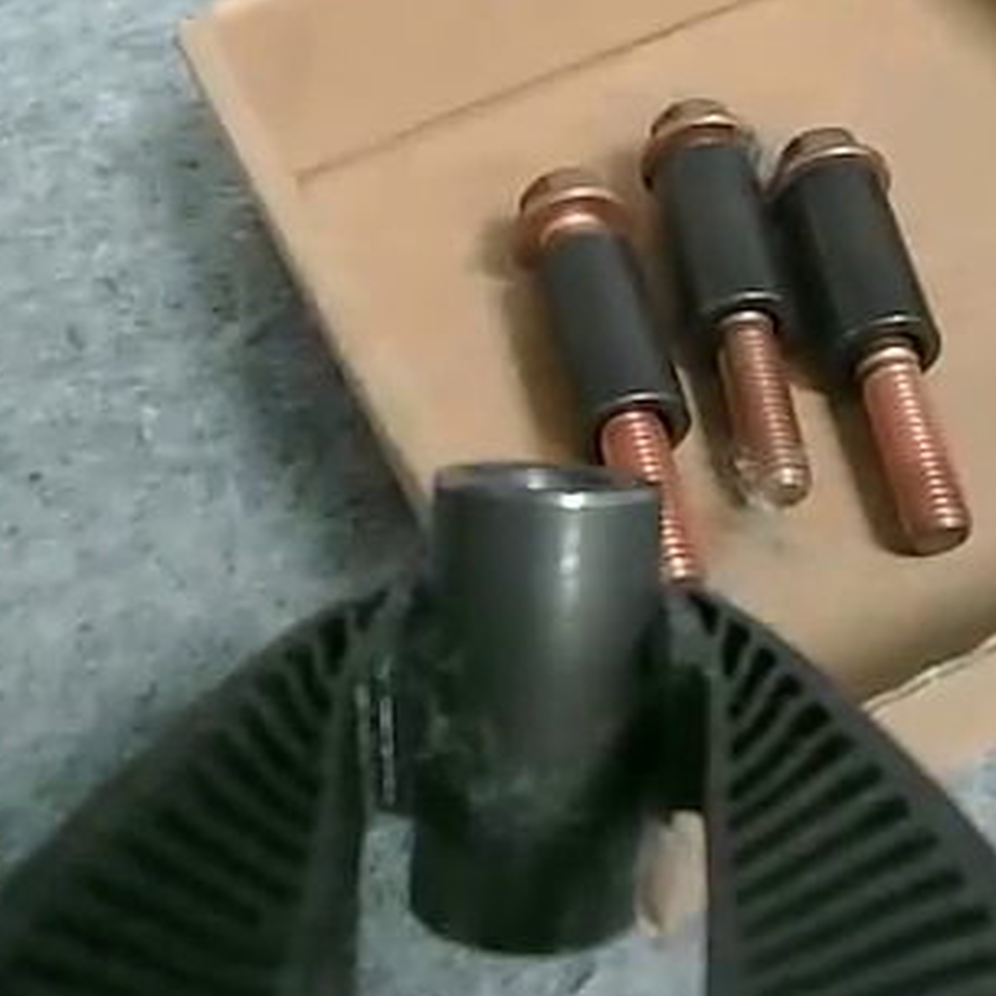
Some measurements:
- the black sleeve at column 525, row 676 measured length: 0.04 m
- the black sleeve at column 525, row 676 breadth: 0.02 m
